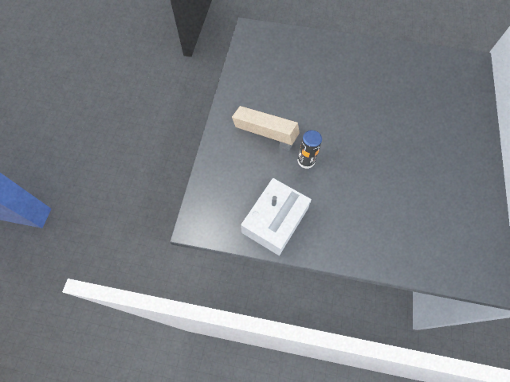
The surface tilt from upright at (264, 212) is 90°.
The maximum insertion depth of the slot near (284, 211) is 1.3 in.
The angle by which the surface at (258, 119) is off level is 15°.
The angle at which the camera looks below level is 65°.
